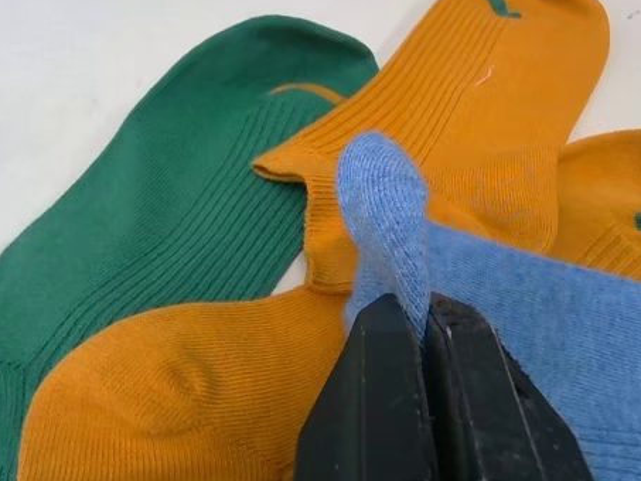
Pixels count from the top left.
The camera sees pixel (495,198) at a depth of 168 mm.
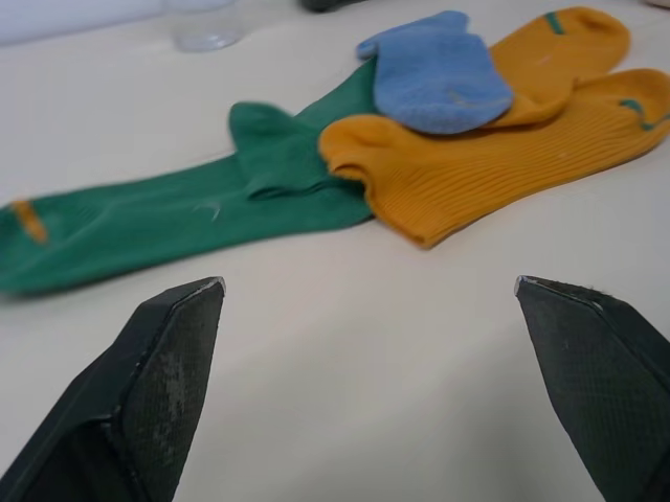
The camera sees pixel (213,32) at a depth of 396 mm.
